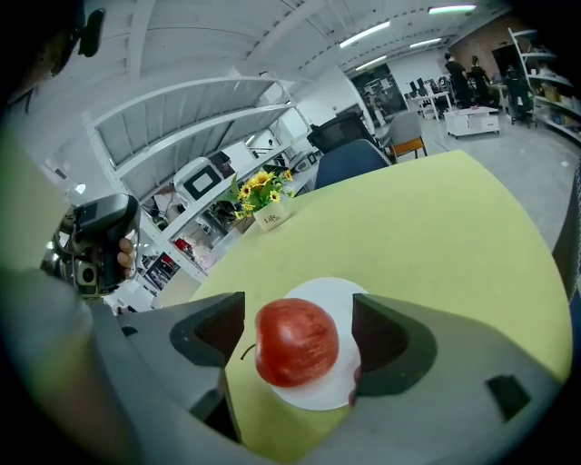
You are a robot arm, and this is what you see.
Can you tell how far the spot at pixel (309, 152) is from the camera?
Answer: 167.3 centimeters
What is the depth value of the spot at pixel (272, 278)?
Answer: 26.2 centimeters
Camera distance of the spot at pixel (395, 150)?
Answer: 104.7 centimeters
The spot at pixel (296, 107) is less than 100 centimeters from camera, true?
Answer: No
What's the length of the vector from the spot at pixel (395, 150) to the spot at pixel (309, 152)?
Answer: 103.6 centimeters
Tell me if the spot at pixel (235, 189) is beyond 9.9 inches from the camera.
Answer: Yes
